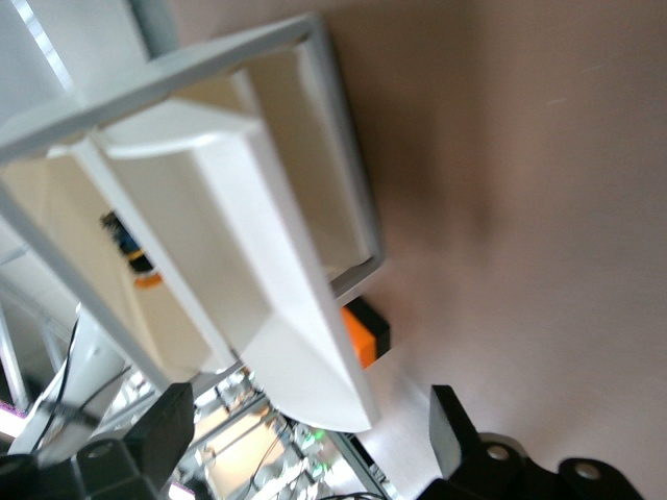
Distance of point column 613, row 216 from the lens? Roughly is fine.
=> around 23 centimetres
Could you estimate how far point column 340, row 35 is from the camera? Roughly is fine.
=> around 35 centimetres
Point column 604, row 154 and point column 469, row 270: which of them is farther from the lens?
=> point column 469, row 270
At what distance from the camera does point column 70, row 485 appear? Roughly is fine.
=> around 10 centimetres
